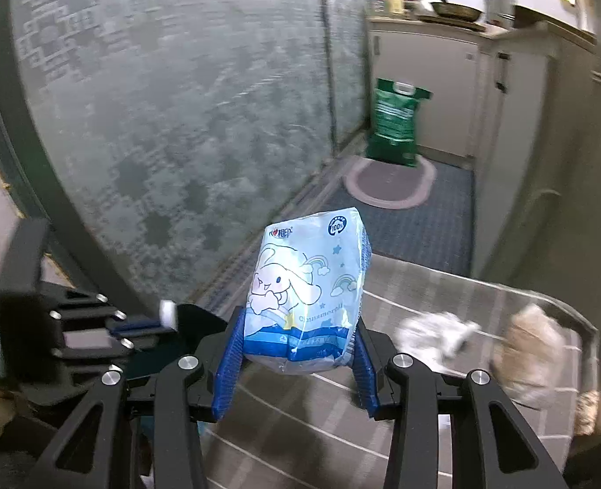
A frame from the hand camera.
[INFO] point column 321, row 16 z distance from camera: 661 millimeters
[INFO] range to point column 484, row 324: 179 millimeters
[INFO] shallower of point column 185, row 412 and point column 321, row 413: point column 185, row 412
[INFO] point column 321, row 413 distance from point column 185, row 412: 125 millimeters
